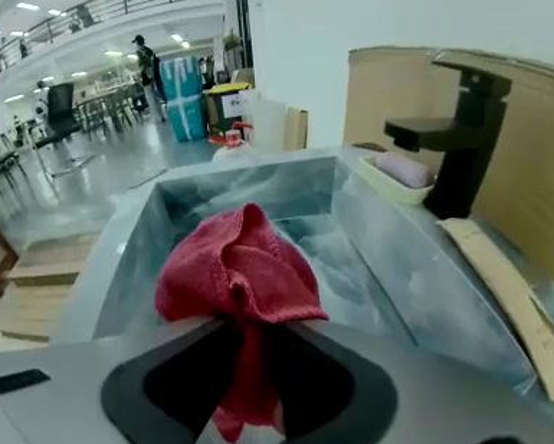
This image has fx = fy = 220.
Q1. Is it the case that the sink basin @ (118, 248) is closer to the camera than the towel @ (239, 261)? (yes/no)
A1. no

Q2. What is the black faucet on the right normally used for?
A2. It is normally used to run water into a sink.

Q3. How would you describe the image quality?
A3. Bright indoor light, somewhat soft and blurry.

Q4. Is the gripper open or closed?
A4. The gripper is closed on a piece of red cloth.

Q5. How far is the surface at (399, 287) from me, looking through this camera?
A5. about 0.283 metres

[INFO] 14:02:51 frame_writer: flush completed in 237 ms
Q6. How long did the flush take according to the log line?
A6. The flush took 237 ms.

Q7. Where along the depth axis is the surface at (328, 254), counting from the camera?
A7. about 0.385 metres

